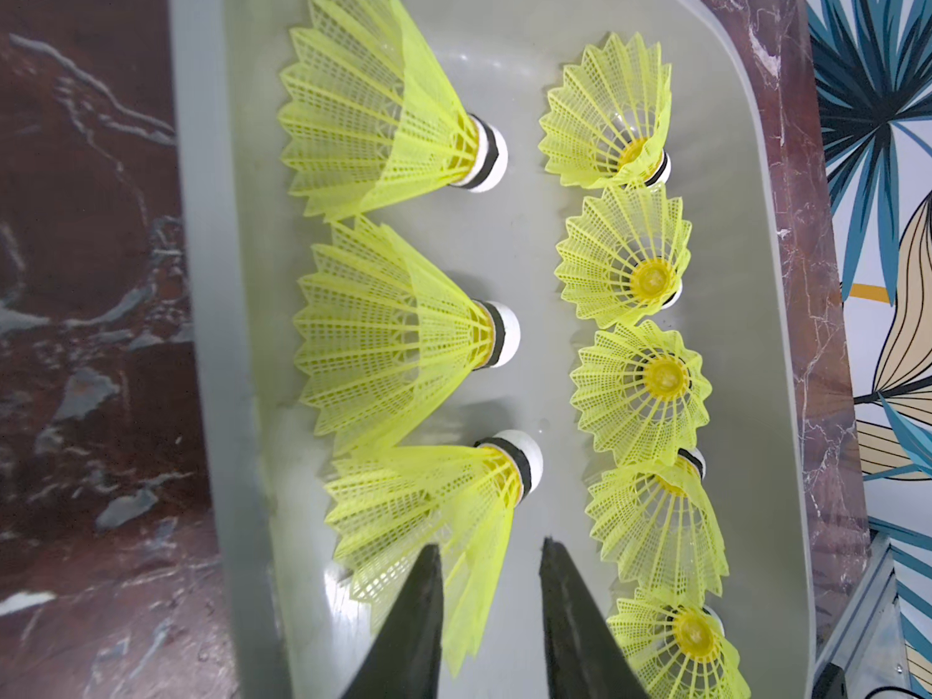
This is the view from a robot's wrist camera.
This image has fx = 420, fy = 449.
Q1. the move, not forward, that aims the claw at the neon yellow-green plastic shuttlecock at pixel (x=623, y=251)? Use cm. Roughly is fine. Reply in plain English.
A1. 7 centimetres to the right and 2 centimetres up should do it.

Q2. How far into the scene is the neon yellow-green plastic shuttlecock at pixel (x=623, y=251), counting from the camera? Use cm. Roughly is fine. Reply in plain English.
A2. Its depth is about 21 centimetres.

